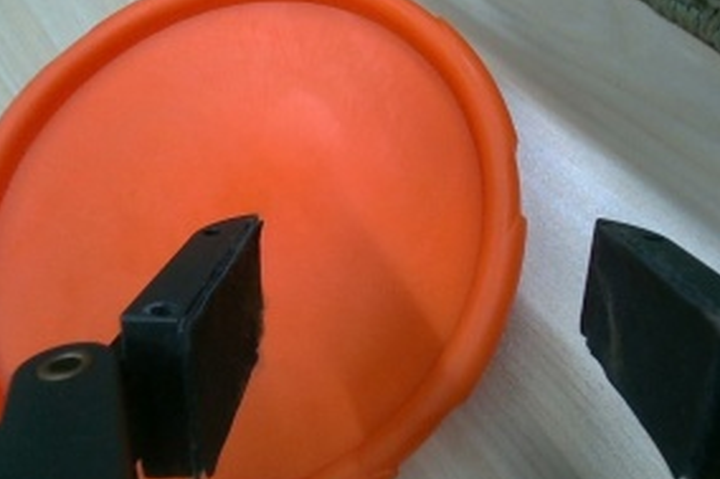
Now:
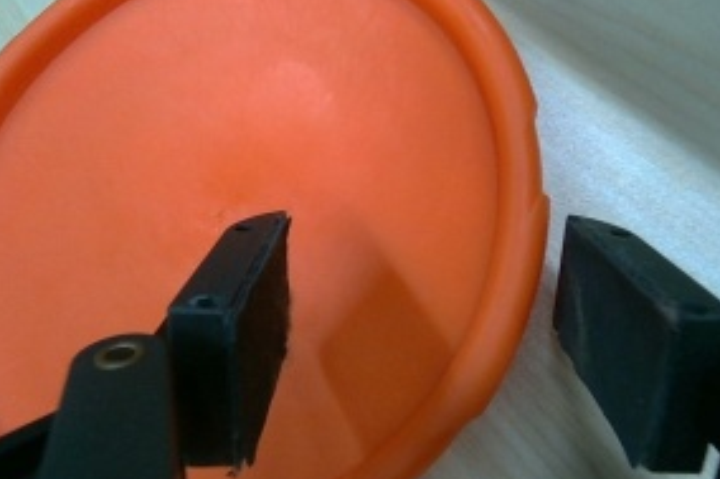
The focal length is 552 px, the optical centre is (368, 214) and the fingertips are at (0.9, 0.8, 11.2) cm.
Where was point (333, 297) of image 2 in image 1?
[335, 301]
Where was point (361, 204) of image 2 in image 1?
[362, 220]
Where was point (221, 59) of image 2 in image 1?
[239, 89]
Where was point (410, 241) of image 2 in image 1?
[406, 253]
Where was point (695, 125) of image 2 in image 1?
[652, 162]
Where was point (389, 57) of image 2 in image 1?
[390, 92]
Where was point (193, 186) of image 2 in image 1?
[209, 200]
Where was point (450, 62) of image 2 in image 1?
[443, 99]
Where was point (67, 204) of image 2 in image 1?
[92, 213]
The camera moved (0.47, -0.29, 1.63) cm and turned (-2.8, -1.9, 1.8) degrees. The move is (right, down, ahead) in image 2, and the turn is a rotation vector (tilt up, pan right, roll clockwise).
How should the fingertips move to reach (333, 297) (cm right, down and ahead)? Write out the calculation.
Match in image 1: (335, 301)
Lens distortion: small
With the camera's turn undone = (335, 301) rotated by (2.8, 1.9, -1.8) degrees = (356, 274)
Shift in x = 356 - 333 = 23 px
Pixels from centre = 356 - 368 = -12 px
Depth = (focal length × move right - pixels from centre × move ahead) / shift = (552 × 0.47 - (-12) × 1.63) / 23 = (259.44 - (-19.56)) / 23 = 279 / 23 = 12.1 cm
Right of the camera = (x - centre x) × depth / focal length = (333 - 368) × 12.1 / 552 = -0.8 cm
Down from the camera = (y - centre y) × depth / focal length = (297 - 214) × 12.1 / 552 = 1.8 cm
From the fingertips = (right, down, depth) - fingertips = (-0.8, 1.8, 12.1) - (0.9, 0.8, 11.2) = (-1.7, 1.0, 0.9) cm
Would closing now pinch that exact spot? maybe
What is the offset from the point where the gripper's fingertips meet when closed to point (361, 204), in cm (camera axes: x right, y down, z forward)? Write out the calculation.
Match in image 1: (362, 220)
Lens distortion: small
With the camera's turn undone = (362, 220) rotated by (2.8, 1.9, -1.8) degrees = (380, 193)
Shift in x = 380 - 361 = 19 px
Pixels from centre = 380 - 368 = 12 px
Depth = (focal length × move right - pixels from centre × move ahead) / shift = (552 × 0.47 - 12 × 1.63) / 19 = (259.44 - 19.56) / 19 = 239.88 / 19 = 12.6 cm
Right of the camera = (x - centre x) × depth / focal length = (361 - 368) × 12.6 / 552 = -0.2 cm
Down from the camera = (y - centre y) × depth / focal length = (204 - 214) × 12.6 / 552 = -0.2 cm
From the fingertips = (right, down, depth) - fingertips = (-0.2, -0.2, 12.6) - (0.9, 0.8, 11.2) = (-1.1, -1.0, 1.4) cm
Would closing now pinch that exact spot? no
